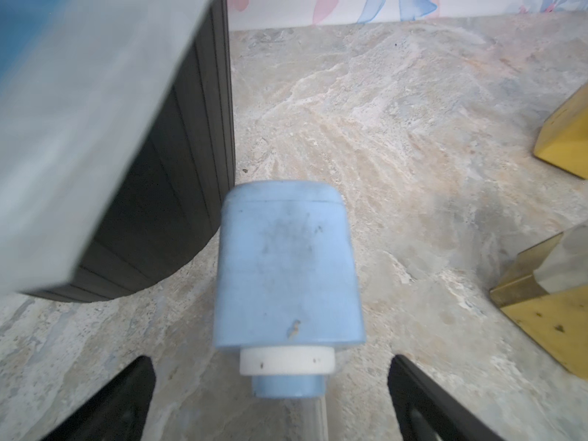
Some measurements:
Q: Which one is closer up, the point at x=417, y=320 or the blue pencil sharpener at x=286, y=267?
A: the blue pencil sharpener at x=286, y=267
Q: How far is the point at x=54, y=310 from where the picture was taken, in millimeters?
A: 142 mm
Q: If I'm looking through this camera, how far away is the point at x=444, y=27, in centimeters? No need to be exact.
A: 36 cm
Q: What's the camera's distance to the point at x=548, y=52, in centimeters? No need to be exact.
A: 34 cm
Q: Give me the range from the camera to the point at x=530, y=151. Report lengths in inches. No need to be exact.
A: 10 in
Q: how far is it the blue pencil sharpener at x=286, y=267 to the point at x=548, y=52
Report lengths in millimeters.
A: 461 mm
